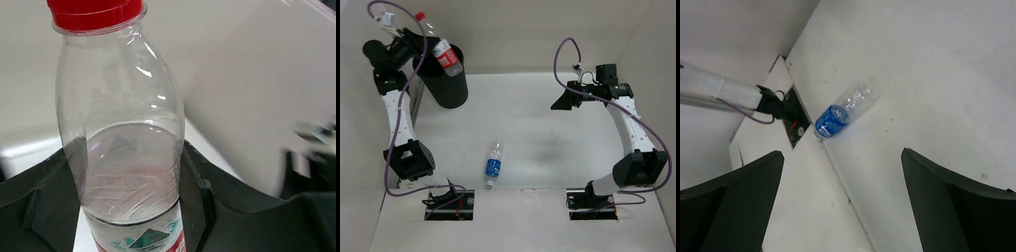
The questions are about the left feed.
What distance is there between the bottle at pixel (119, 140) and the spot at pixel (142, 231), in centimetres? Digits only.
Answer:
4.5
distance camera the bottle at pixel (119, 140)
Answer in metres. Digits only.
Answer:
0.107
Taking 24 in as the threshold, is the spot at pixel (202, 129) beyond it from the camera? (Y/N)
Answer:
Y
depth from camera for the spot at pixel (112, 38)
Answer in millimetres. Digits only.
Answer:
91
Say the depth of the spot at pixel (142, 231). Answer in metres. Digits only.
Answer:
0.126
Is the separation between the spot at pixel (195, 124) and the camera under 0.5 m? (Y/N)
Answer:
N
